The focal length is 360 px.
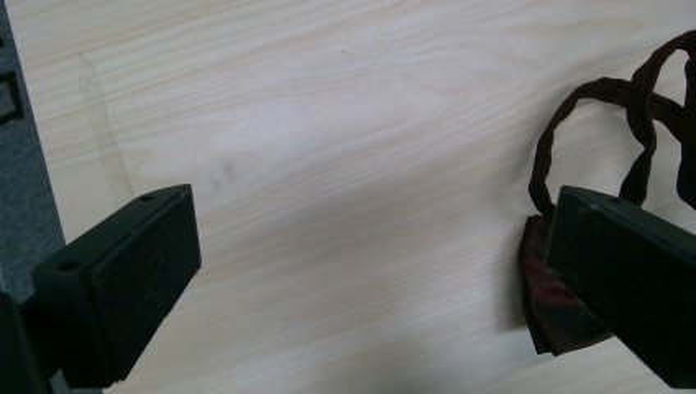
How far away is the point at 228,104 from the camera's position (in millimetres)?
175

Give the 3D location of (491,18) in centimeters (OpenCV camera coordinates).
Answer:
(7.2, -9.0, 17.9)

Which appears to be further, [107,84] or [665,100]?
[107,84]

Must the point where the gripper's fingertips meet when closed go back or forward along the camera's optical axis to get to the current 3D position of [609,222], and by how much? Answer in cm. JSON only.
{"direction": "back", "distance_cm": 3.7}

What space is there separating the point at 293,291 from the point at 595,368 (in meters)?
0.14

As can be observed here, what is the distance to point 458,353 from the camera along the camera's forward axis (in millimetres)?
162

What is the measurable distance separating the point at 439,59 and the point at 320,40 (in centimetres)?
6.0

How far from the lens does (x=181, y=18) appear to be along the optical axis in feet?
0.59

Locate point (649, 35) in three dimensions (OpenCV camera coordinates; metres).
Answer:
(0.151, -0.081, 0.177)

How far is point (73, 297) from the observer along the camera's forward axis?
56mm

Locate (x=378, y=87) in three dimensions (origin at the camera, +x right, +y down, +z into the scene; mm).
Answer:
(15, -54, 175)

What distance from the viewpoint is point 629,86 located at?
0.15 meters

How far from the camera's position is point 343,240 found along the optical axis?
16.8 centimetres

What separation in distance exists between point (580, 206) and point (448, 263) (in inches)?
3.52

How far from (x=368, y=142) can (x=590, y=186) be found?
0.355 ft

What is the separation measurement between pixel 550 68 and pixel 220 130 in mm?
166

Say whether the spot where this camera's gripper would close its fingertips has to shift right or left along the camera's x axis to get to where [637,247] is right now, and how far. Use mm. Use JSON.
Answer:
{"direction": "right", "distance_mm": 46}

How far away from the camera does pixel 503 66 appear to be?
176mm

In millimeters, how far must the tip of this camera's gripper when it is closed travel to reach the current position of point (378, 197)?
58

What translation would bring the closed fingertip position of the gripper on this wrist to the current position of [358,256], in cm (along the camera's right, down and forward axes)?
(-0.5, 2.6, 5.5)

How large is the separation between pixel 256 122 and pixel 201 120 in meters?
0.03

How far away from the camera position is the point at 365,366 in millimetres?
161

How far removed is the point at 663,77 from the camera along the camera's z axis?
6.89 inches
